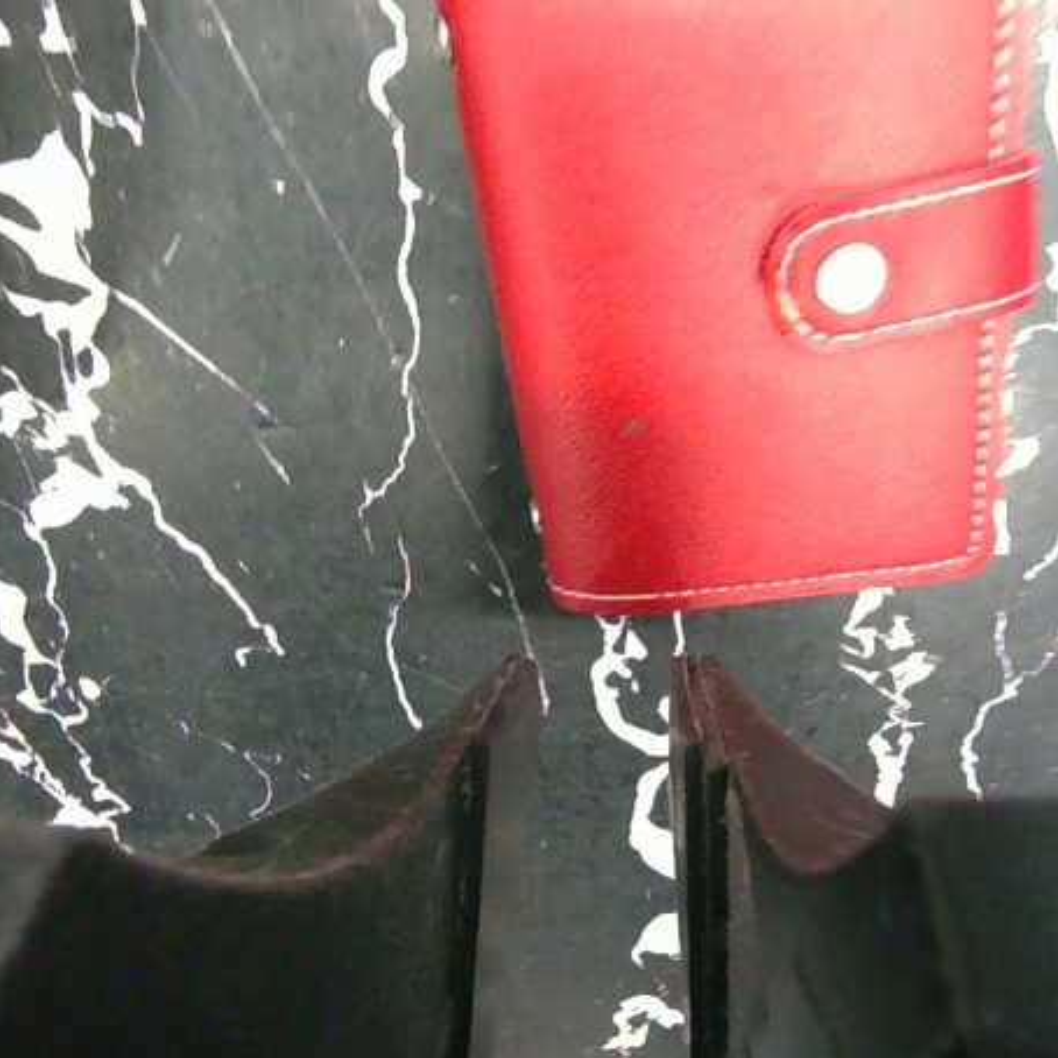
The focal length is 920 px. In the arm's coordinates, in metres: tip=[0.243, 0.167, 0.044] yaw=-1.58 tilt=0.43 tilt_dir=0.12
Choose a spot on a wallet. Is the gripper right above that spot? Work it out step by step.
Wallet: at (760, 222)
Where the gripper would land: (607, 632)
Gap right in the image ≈ 0.021 m
Gap up in the image ≈ 0.068 m
Image right, in the arm's axes = (cos(yaw), sin(yaw)) = (cos(-1.58), sin(-1.58)) = (-0.009, -1.000)
Image up, in the arm's axes = (-sin(yaw), cos(yaw)) = (1.000, -0.009)
Move = gap right × image right + gap up × image up = 0.021 × (-0.009, -1.000) + 0.068 × (1.000, -0.009) = (0.068, -0.022) m
Goal = tip + move = (0.243, 0.167) + (0.068, -0.022) = (0.311, 0.145) m
Distance to move = √(0.068² + (-0.022)²) = 0.071 m
Lined up (within 0.02 m)? 0.071 ≥ 0.02, so no
